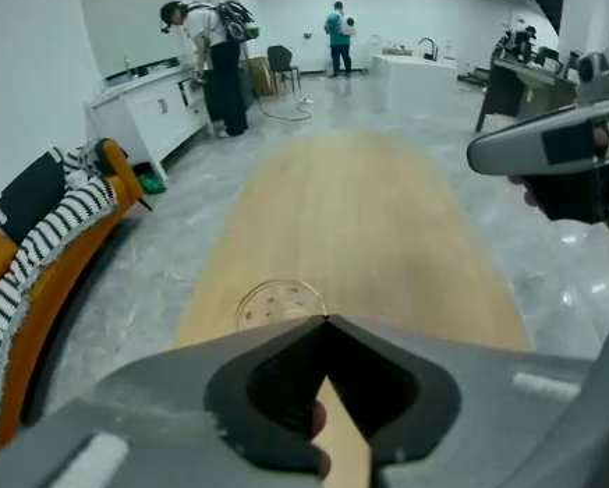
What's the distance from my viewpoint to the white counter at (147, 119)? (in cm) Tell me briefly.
Around 117.5 cm.
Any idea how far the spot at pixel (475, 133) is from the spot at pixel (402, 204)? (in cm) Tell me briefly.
Close to 205.0 cm.
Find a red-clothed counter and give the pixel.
I can't see the red-clothed counter here.
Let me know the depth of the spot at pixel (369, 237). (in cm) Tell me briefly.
Somewhere near 35.0 cm.
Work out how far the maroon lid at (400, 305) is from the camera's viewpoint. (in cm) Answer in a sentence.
No maroon lid in view, so I can't say.
